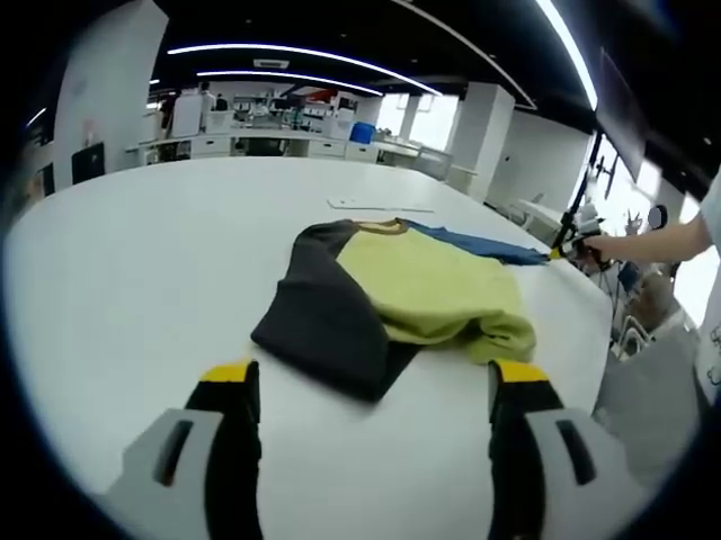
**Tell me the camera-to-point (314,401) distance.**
Approximately 15.7 cm.

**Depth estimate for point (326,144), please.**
Approximately 219.9 cm.

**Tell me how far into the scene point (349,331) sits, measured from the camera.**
Approximately 19.5 cm.

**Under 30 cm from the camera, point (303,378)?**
Yep.

